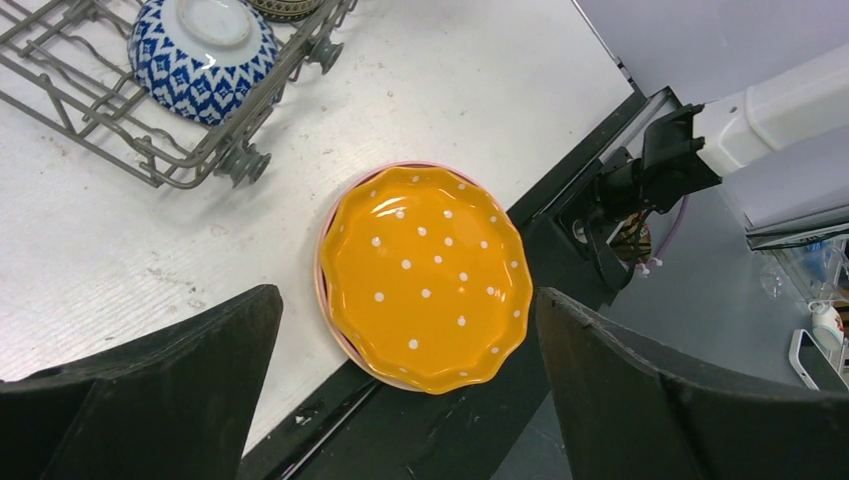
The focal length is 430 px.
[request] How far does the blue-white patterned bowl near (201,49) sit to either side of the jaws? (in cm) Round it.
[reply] 16 cm to the left
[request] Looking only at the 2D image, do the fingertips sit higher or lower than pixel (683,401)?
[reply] higher
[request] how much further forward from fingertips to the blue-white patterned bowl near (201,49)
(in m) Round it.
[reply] approximately 0.22 m
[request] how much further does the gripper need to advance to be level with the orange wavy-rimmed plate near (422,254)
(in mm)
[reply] approximately 155 mm
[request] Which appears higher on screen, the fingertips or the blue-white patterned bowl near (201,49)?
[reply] the blue-white patterned bowl near (201,49)
